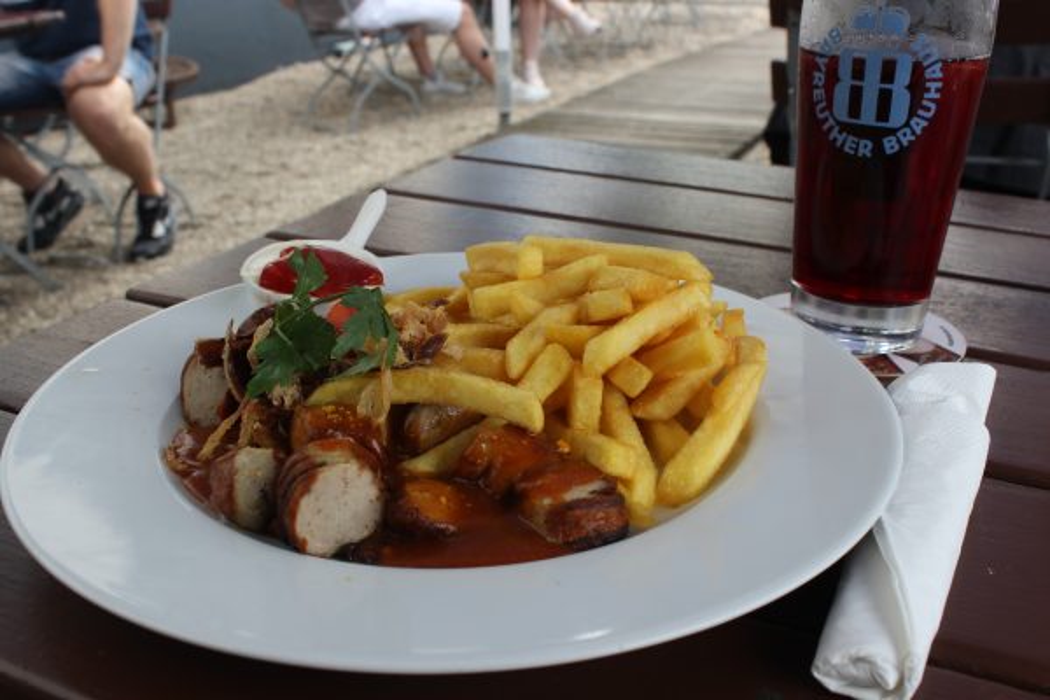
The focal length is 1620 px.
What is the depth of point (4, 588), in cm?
48.6
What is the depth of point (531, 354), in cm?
55.3
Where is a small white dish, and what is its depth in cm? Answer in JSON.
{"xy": [342, 245], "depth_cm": 65.5}
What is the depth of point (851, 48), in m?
0.590
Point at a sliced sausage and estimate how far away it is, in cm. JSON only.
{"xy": [329, 496], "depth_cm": 48.4}
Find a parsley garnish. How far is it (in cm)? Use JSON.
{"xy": [319, 335], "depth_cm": 53.5}
